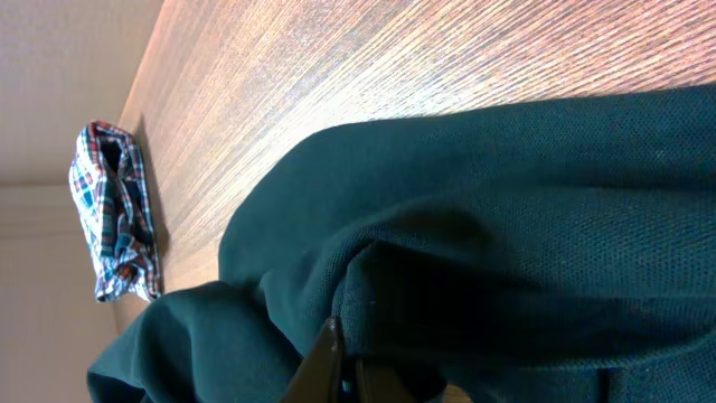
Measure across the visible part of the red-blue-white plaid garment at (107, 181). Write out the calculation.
True size ≈ 23.7 cm
Edges: (97, 121), (125, 291)
Size in pixels = √((125 - 97)² + (291 - 121)²) = 172 px
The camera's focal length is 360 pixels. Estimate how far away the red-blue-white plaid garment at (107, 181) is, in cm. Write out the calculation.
Depth = focal length · true size / size in pixels = 360 · 23.7 / 172 = 49.6 cm
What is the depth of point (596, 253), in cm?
9.6
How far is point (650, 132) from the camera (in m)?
0.10
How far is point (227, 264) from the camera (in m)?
0.26
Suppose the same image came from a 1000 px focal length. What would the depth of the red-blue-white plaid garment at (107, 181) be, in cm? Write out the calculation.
Depth = focal length · true size / size in pixels = 1000 · 23.7 / 172 = 137.8 cm
